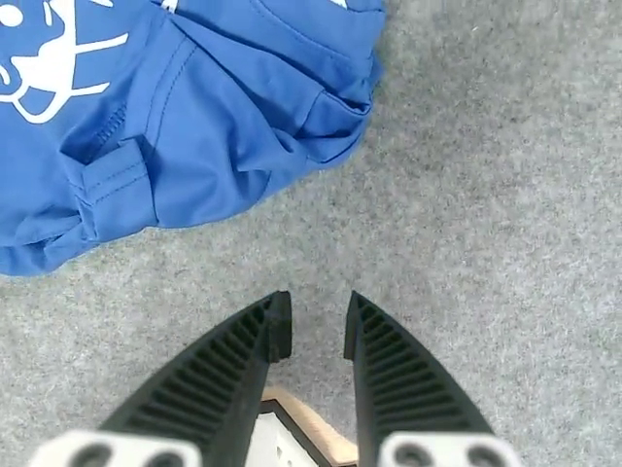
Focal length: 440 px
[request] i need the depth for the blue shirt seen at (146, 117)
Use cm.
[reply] ~22.3 cm
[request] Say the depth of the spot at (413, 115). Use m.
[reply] ~0.244 m
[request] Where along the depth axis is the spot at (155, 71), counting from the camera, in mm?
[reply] ~221 mm
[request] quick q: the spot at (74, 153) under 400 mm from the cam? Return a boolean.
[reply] true
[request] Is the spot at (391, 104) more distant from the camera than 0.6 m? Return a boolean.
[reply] false
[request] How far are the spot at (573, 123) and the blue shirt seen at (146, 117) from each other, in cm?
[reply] ~23.5 cm
